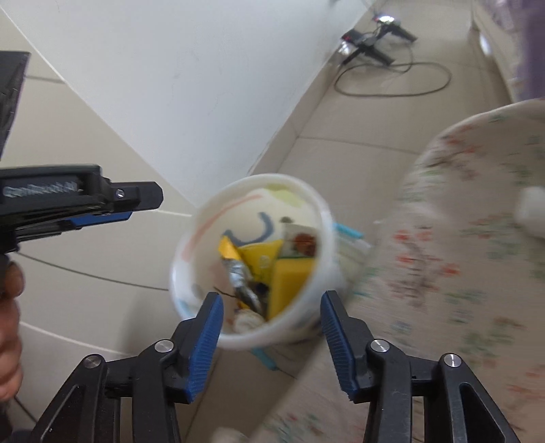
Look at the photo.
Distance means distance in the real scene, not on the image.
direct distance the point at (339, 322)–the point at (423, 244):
11.2 cm
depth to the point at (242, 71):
46.8 cm
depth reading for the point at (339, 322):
8.2 cm
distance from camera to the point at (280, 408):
13.3 cm
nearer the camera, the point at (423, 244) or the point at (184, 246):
the point at (423, 244)
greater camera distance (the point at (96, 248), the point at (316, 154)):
the point at (316, 154)
